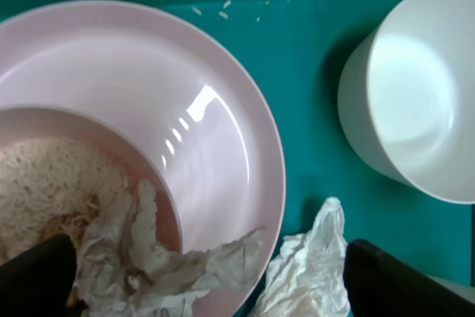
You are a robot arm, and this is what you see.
- How much more forward travel do the fingers need to be level with the white tissue seen at [306, 292] in inches? Digits only.
= 2.2
- What's the end-effector-frame vertical offset between the gripper's line and the white tissue seen at [306, 292] in inches?
= down: 3.4
- Lateral shift needed to align the end effector with the white tissue seen at [306, 292] in inches?
= right: 2.1
